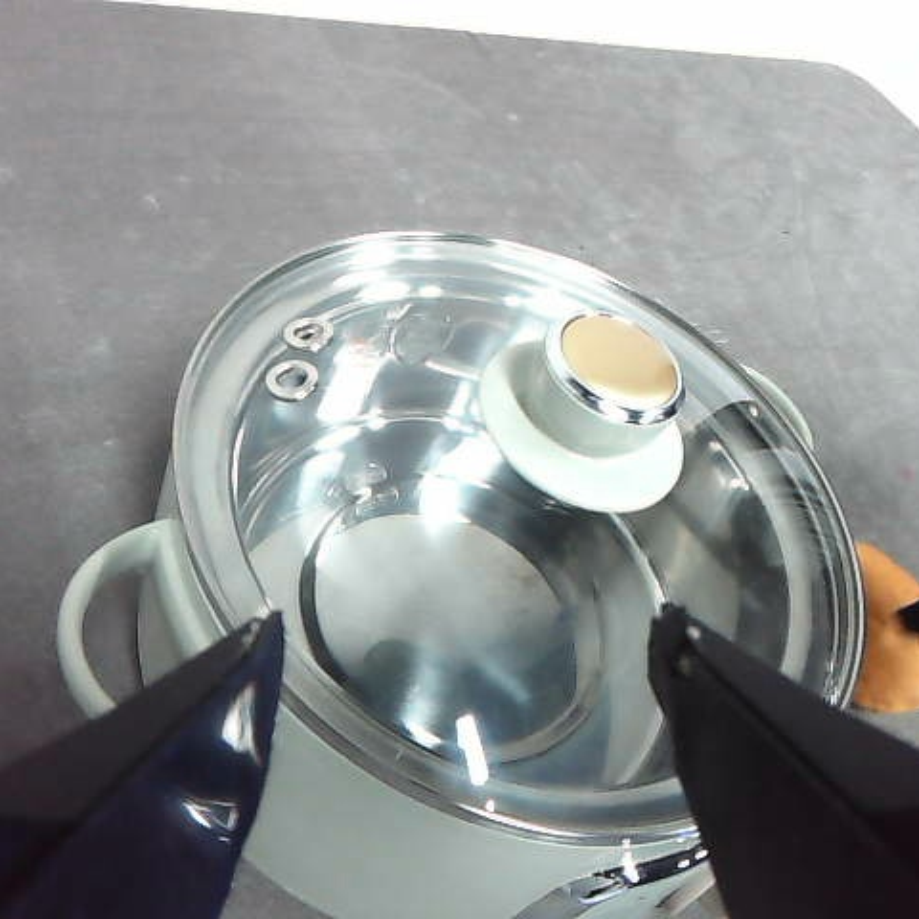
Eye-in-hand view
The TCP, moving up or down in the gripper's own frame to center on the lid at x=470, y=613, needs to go 132 mm down.
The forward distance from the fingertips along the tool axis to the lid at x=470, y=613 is 232 mm.
